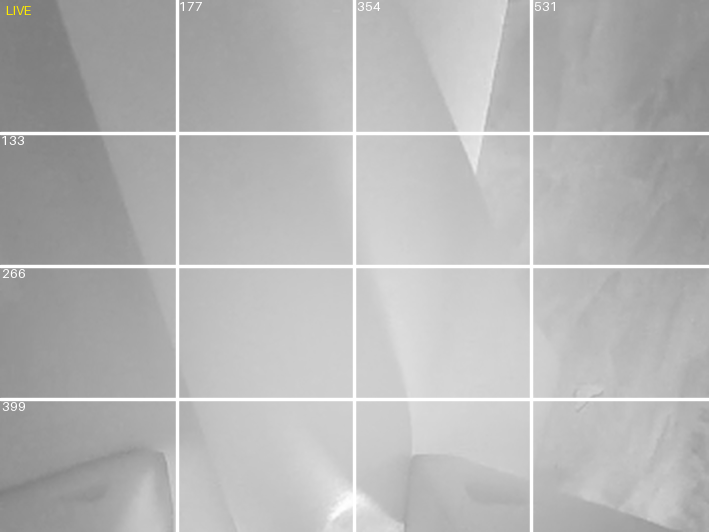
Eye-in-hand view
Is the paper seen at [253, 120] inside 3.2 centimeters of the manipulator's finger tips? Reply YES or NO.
NO
